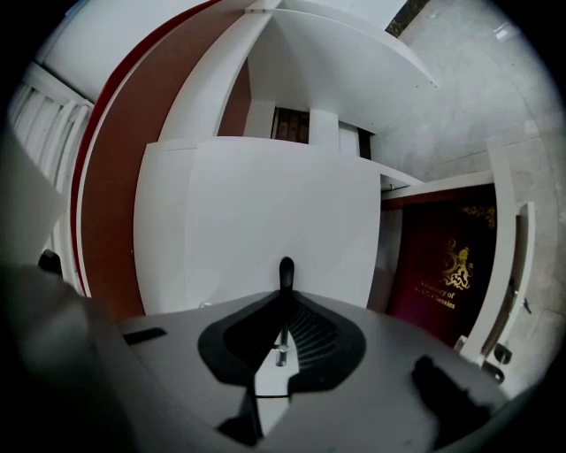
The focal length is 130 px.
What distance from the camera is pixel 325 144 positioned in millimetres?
542

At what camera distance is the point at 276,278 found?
4.63 inches

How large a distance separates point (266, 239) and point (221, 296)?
7.2cm

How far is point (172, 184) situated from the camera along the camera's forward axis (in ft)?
0.332

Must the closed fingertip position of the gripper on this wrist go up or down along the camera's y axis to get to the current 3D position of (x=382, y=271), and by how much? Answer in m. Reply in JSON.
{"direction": "down", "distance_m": 0.057}

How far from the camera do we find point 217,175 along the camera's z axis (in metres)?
0.108

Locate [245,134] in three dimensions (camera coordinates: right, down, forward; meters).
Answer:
(-0.176, -0.403, 0.503)

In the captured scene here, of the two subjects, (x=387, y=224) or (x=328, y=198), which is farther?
(x=387, y=224)

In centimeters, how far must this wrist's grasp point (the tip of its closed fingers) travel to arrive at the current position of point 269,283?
1.3

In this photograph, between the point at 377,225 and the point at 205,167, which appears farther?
the point at 377,225

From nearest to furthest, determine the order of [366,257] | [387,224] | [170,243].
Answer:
[170,243], [366,257], [387,224]

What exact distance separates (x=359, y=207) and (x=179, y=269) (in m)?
0.189

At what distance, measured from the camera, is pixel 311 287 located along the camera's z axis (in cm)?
12.3

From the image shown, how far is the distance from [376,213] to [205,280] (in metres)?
0.187

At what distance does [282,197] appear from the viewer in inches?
4.57

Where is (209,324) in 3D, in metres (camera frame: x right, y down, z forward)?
(-0.037, 0.048, 0.051)

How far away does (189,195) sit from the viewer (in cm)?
10.5

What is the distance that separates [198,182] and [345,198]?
0.140m

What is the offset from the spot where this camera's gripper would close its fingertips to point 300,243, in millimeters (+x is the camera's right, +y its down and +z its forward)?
(20, -37, 13)

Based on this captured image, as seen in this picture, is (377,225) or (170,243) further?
(377,225)

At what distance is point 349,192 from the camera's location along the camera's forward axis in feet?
0.408

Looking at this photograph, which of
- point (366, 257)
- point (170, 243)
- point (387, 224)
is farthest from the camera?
point (387, 224)

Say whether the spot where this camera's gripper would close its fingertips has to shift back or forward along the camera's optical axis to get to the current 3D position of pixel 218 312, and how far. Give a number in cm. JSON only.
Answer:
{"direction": "back", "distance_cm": 4.3}

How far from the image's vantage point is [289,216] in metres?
0.117

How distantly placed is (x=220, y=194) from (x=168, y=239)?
0.068 meters

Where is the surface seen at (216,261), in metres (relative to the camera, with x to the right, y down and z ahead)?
(-0.063, 0.032, 0.110)

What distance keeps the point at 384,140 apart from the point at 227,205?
887 millimetres
